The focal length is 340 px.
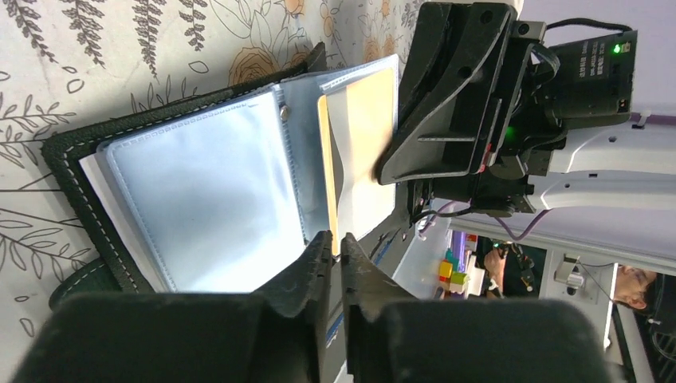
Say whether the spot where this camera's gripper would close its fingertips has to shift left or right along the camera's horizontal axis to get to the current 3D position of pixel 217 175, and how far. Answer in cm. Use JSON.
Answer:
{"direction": "left", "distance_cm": 4.2}

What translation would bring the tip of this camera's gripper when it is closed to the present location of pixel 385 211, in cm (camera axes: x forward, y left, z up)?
(5.6, -3.0, 0.9)

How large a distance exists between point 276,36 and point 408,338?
0.566 feet

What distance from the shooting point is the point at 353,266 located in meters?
0.100

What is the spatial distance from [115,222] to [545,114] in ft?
0.969

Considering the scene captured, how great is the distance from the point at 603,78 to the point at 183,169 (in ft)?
0.889

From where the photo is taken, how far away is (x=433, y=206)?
60.8cm

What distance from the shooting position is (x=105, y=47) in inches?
4.06

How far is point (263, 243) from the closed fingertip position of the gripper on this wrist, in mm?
32

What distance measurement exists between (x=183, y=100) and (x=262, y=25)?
0.196 feet

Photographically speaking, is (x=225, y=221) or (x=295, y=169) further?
(x=295, y=169)

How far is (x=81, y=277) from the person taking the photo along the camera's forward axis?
0.350ft

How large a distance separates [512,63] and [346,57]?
0.109m

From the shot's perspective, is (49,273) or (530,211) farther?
(530,211)

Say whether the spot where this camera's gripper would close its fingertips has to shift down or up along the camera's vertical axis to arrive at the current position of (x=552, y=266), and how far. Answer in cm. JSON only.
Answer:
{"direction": "down", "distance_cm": 19.2}

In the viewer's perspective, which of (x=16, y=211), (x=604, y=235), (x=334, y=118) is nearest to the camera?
(x=16, y=211)

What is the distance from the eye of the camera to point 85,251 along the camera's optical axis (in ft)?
0.353

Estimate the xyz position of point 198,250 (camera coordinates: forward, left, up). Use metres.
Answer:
(0.125, 0.052, -0.020)

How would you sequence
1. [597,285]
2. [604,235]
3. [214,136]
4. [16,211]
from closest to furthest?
1. [16,211]
2. [214,136]
3. [604,235]
4. [597,285]

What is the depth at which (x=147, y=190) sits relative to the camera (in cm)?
10.6

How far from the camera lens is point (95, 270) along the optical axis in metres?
0.110

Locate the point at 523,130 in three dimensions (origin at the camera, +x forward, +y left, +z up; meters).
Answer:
(0.309, -0.166, 0.059)

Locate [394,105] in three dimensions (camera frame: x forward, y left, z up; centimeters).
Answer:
(17.8, -2.9, 4.7)

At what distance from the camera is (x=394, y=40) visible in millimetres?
323

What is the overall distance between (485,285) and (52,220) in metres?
1.578

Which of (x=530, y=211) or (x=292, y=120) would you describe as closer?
(x=292, y=120)

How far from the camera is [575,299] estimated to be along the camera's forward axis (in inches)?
38.77
